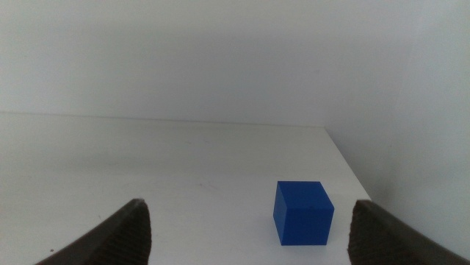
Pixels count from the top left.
Is the blue cube at pixel column 304, row 209 still farther away than 27cm along the line the tool tip is pointing? Return a boolean. false
Does the blue cube at pixel column 304, row 209 appear on the left or right relative to the tool tip? right
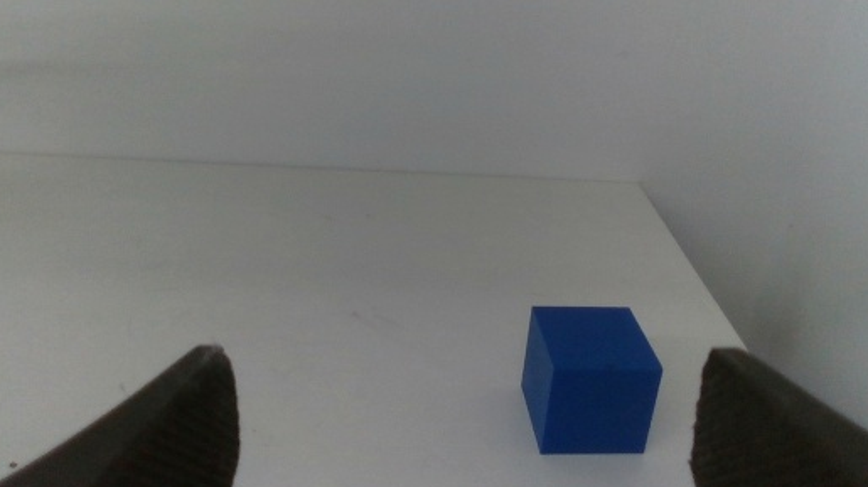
Is the blue cube at pixel column 590, row 378 still farther away than 30cm along the line the tool tip is pointing? Return a boolean. false
Does the blue cube at pixel column 590, row 378 appear on the left or right relative to the tool tip? right
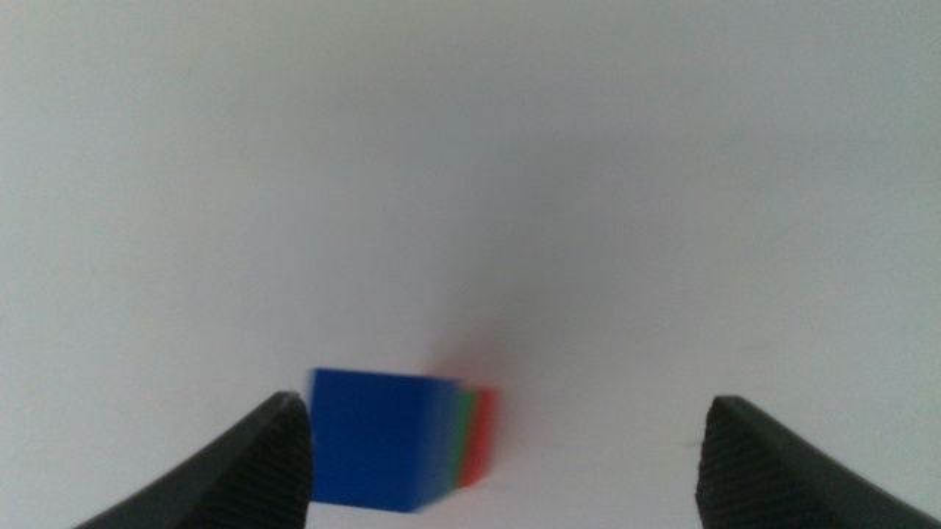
Is the blue cube at pixel column 384, row 431 still farther away than 9cm along the line the tool tip is pointing? Return a boolean. true
Does the blue cube at pixel column 384, row 431 appear on the left or right relative to the tool tip? left
